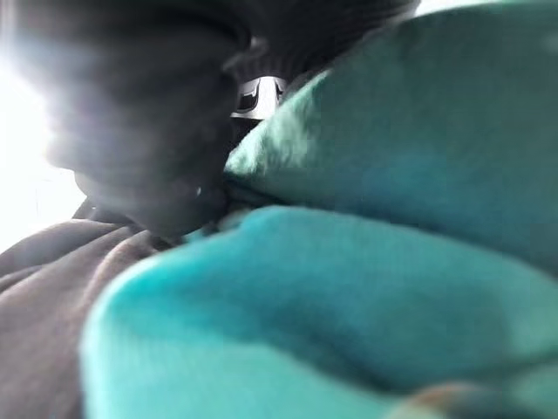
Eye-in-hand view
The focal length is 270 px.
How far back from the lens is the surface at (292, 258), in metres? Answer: The depth is 0.060 m.
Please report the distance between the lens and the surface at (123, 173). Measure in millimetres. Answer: Estimated at 71 mm.
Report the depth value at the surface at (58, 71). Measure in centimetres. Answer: Approximately 5.3 cm.
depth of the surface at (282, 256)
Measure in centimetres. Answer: It's 6.0 cm away.
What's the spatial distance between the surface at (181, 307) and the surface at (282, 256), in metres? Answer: 0.025 m or so.
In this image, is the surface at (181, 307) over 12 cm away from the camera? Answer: no
